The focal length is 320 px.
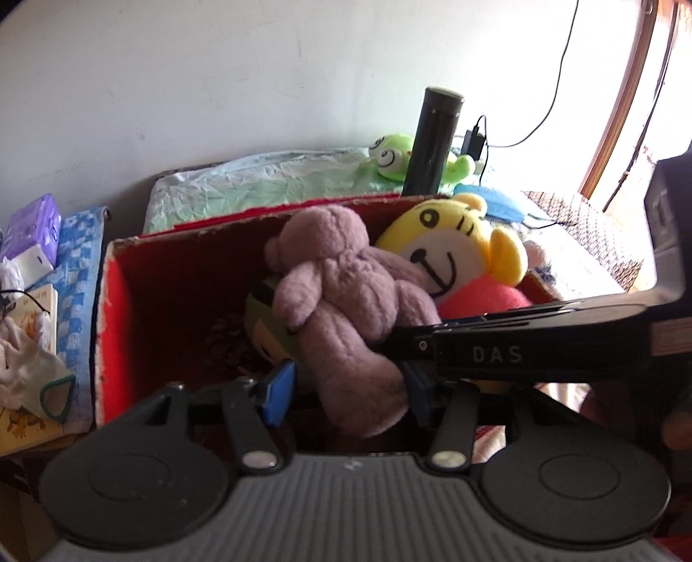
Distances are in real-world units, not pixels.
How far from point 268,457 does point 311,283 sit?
127 mm

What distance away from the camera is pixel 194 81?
17.25 inches

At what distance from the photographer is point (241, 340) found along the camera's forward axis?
0.855 ft

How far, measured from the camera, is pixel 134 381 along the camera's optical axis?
0.542 feet

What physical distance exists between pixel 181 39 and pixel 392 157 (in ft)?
1.477

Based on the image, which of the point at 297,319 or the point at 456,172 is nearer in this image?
the point at 297,319

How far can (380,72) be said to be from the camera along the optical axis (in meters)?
0.580

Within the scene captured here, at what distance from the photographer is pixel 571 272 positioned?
1.629 ft

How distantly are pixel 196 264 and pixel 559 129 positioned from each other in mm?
1283

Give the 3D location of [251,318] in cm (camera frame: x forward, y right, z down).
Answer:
(20.6, -7.0, 2.0)

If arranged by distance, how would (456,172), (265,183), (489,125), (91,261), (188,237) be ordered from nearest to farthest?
(188,237), (91,261), (265,183), (456,172), (489,125)

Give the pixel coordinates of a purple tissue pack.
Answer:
(35, 225)

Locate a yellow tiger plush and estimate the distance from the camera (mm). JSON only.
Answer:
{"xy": [450, 246], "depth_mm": 231}

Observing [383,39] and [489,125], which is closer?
[383,39]

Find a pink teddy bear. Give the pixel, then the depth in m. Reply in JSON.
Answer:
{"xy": [342, 294], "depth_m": 0.184}

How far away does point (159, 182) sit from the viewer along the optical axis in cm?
48.9

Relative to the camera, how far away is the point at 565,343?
3.39 inches

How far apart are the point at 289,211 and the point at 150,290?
127mm

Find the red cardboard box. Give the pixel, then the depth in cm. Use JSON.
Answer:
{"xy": [113, 328], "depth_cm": 14.9}

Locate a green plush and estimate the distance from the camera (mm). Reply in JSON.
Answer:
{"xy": [264, 320], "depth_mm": 198}

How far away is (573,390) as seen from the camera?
0.313 m

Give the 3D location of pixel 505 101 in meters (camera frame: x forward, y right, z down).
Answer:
(0.759, 0.437, -0.548)
